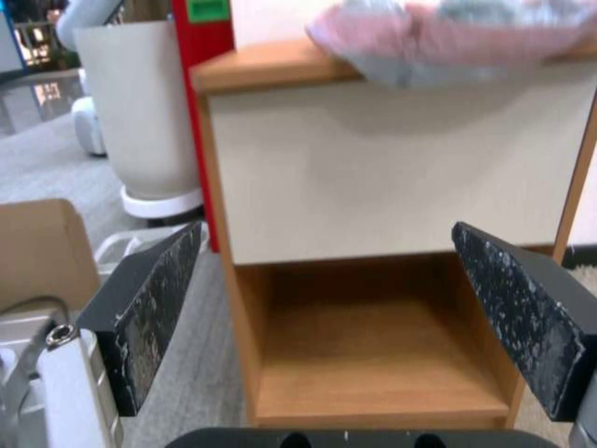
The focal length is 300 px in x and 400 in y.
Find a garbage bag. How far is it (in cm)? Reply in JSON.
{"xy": [448, 33], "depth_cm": 22.1}
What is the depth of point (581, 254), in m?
0.730
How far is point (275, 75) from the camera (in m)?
0.261
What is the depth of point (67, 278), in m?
0.729
